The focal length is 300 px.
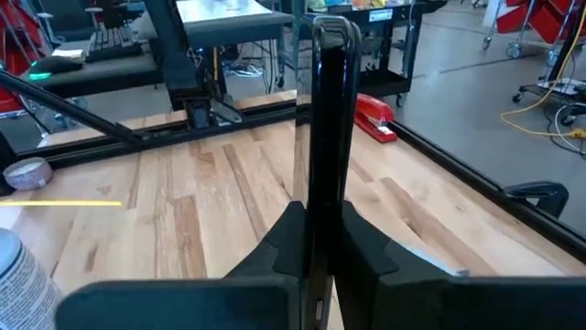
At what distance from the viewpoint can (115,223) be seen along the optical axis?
1.491 ft

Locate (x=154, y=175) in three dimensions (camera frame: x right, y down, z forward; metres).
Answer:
(-0.252, 0.015, 0.566)

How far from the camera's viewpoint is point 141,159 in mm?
619

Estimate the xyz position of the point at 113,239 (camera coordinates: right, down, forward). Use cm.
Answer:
(-24.8, 10.3, 42.4)

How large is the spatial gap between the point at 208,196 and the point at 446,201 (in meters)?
0.382

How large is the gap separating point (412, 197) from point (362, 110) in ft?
0.955

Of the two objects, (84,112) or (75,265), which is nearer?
(75,265)

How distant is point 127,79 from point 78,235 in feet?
2.775

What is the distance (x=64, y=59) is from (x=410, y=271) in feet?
4.604

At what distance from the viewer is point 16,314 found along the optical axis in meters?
0.197

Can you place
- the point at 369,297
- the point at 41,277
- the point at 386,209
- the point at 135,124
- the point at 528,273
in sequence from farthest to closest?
the point at 135,124
the point at 386,209
the point at 528,273
the point at 41,277
the point at 369,297

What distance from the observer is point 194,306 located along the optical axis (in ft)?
0.115

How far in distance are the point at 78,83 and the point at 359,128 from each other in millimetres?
1000

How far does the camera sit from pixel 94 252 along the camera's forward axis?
40.6 centimetres

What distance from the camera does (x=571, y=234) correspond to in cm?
37.2

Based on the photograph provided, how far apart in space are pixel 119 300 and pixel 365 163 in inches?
21.84

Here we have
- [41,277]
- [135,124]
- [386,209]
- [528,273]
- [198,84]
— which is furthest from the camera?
[135,124]

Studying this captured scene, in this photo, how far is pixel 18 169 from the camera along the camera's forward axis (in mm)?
542

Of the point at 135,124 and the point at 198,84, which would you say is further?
the point at 135,124

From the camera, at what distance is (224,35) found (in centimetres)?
96.7

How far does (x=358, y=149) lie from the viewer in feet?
1.994

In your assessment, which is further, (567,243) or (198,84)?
(198,84)

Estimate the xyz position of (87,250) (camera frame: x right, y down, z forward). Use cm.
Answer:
(-27.5, 11.5, 40.8)
